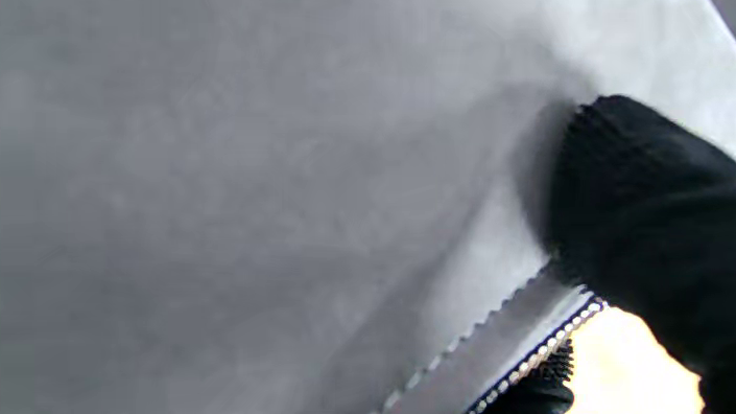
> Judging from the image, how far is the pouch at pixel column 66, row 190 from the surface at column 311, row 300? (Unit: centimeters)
3.1
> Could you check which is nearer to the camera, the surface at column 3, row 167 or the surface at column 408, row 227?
surface at column 3, row 167
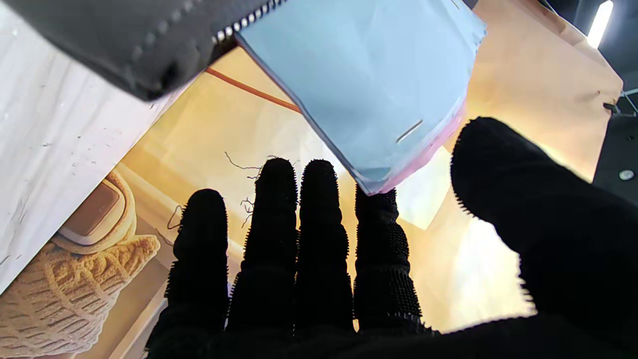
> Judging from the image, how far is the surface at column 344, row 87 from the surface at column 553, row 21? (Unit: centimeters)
118.9
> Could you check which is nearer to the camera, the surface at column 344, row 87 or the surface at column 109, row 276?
surface at column 344, row 87
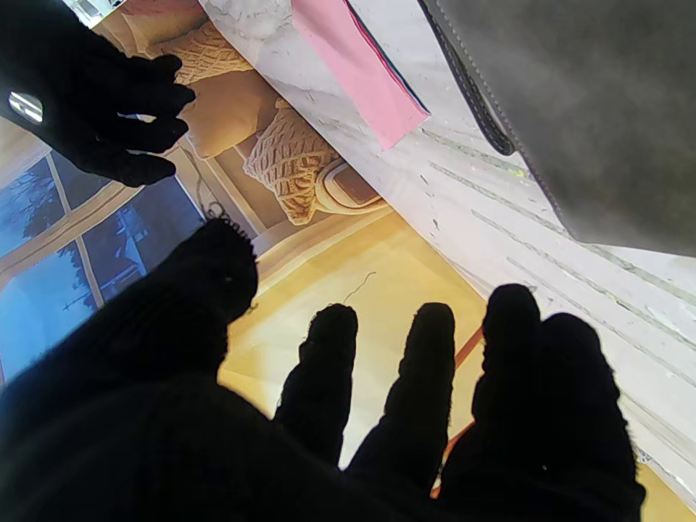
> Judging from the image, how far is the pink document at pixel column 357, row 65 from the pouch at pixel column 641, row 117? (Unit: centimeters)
23.7
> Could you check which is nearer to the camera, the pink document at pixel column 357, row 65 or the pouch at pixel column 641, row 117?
pouch
